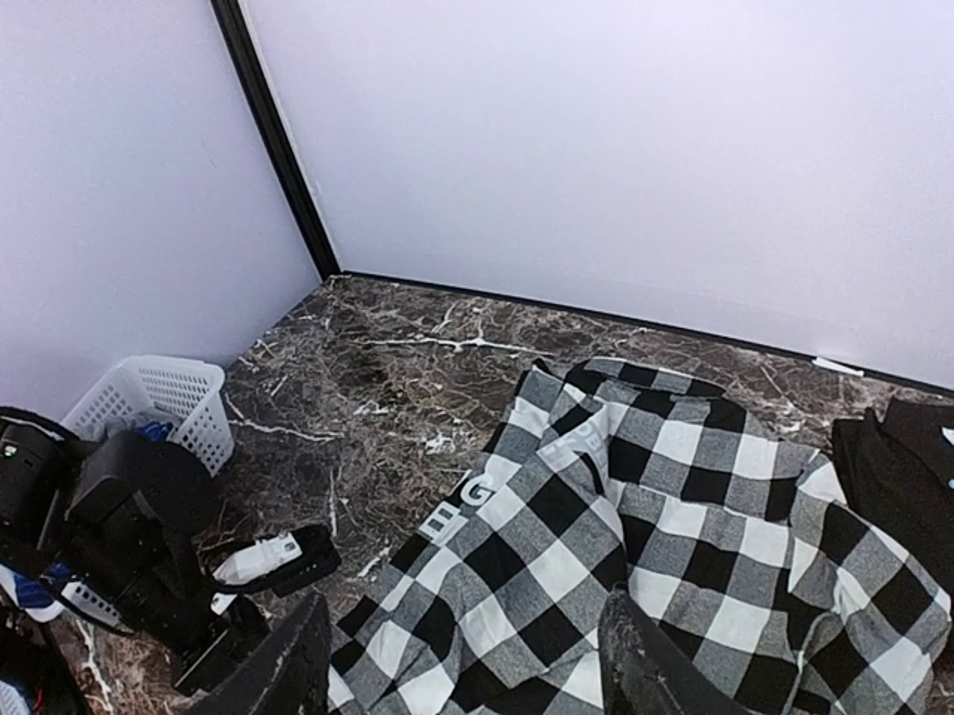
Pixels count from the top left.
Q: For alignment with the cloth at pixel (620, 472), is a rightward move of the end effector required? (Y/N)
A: Y
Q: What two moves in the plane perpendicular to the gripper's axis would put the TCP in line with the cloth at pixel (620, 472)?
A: 14.0 cm right and 19.5 cm down
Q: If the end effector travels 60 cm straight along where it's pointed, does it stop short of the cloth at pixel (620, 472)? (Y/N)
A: N
